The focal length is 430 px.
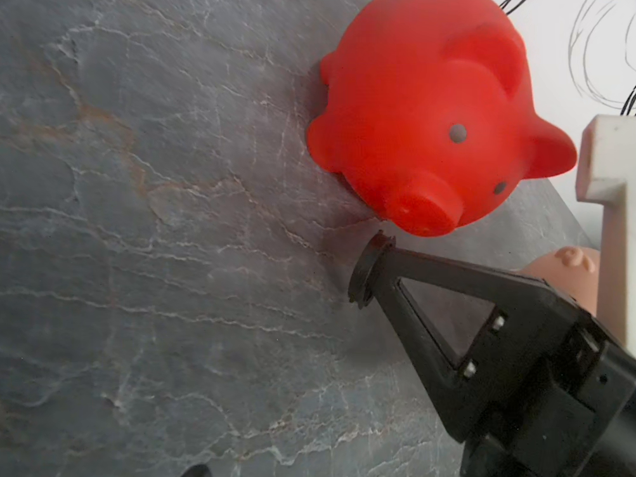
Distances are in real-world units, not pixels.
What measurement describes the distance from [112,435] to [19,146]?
79mm

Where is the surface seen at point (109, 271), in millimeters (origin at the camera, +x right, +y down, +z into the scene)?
(-60, 9, 146)

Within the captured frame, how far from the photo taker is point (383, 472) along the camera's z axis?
201 millimetres

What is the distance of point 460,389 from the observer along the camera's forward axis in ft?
0.52

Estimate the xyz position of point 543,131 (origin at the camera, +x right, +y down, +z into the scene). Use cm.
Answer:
(10.0, -4.4, 17.0)

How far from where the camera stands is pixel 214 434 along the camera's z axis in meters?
0.15

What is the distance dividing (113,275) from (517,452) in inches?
5.36

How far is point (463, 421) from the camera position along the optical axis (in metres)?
0.16

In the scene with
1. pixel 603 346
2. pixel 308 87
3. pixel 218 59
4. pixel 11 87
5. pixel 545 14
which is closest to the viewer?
pixel 603 346

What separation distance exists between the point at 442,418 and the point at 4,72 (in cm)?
17.5

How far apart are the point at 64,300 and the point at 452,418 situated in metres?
0.13

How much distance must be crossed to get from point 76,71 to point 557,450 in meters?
0.19

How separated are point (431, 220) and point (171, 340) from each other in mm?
108

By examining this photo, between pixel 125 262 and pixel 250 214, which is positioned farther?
pixel 250 214

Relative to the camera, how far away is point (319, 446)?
18.1 cm

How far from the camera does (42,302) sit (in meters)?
0.13

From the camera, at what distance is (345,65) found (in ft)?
0.63

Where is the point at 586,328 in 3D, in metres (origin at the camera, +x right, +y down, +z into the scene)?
(0.098, 0.031, 0.139)

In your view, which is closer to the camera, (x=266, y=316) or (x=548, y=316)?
(x=548, y=316)

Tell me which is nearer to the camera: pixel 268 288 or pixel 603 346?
pixel 603 346

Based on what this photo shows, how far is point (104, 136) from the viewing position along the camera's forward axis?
0.15 meters

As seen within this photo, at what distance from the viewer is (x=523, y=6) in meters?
0.42

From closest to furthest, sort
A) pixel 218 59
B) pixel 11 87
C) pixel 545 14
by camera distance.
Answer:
1. pixel 11 87
2. pixel 218 59
3. pixel 545 14
